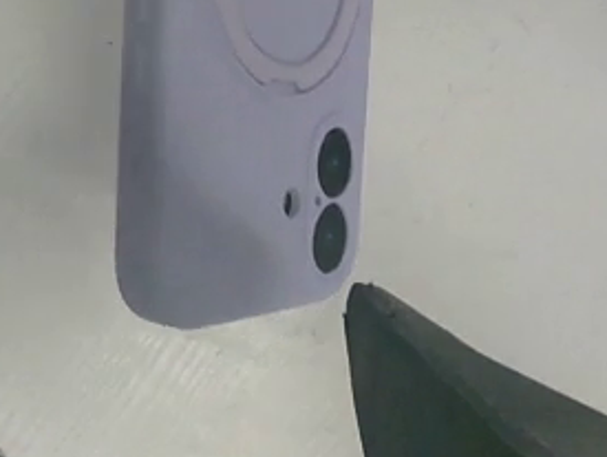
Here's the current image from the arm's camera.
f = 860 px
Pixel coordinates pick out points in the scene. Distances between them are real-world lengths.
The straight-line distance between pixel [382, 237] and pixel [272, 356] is 6.6cm.
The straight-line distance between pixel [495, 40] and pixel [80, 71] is 17.3cm.
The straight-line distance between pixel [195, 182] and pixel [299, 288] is 4.4cm.
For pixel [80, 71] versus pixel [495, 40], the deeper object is pixel [495, 40].
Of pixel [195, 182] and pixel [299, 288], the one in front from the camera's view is pixel [195, 182].
